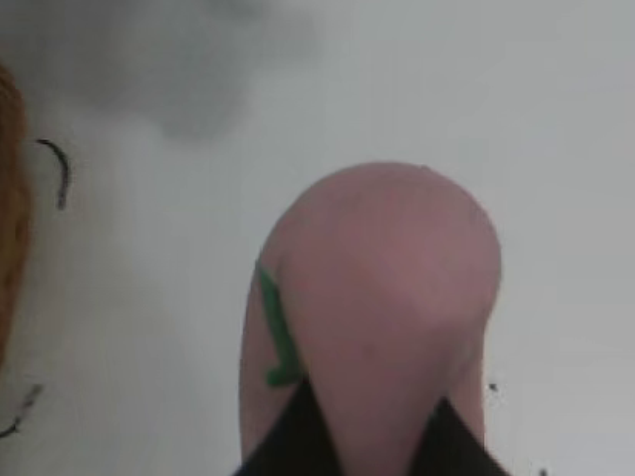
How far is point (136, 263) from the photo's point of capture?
0.388m

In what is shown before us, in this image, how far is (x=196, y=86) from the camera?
0.389 m

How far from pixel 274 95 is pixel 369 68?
49 mm

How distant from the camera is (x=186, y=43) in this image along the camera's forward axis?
1.280 feet

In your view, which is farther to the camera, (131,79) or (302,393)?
(131,79)

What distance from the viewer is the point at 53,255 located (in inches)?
15.42

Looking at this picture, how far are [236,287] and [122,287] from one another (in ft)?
0.179

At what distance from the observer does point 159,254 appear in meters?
0.388

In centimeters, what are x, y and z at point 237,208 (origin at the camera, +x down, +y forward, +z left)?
(-1.5, 38.6, 3.9)

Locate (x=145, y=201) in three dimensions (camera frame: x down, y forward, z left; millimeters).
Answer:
(-18, 389, 83)

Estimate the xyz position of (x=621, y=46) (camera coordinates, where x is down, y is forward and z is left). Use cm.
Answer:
(-9.3, 37.4, -14.8)

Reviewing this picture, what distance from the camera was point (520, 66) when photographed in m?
0.377

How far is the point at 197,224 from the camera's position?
0.387m

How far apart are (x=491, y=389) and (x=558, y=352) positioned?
3.6 cm

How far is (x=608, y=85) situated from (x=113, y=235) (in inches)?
9.89

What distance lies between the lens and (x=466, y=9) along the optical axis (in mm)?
380

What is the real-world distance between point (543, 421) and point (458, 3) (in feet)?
0.673

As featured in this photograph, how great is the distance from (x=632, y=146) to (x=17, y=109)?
27.5 centimetres

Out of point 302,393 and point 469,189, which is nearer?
point 302,393

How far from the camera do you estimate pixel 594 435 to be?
1.209 ft

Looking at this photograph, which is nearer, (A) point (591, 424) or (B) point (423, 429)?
(B) point (423, 429)
